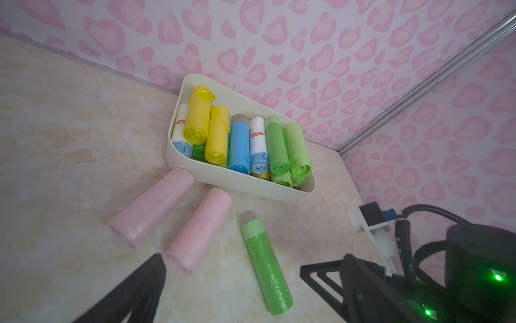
Does the blue roll located at <239, 133> lie closer than 30 inches to the tips of the claw? Write 1 for yes and 0 for no.

1

What is the distance that the fingertips are from the green roll located at <271, 278>? Use a full sentence.

The green roll located at <271, 278> sits 10.2 inches from the gripper's fingertips.

can u tell if the storage box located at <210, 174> is left or right of gripper
Use a full sentence.

Aligning the TCP with the storage box requires a shift to the left.

Work out how far the storage box is from the camera's viewpoint. Use a full sentence.

Relative to the camera, the storage box sits at a depth of 13.6 inches.

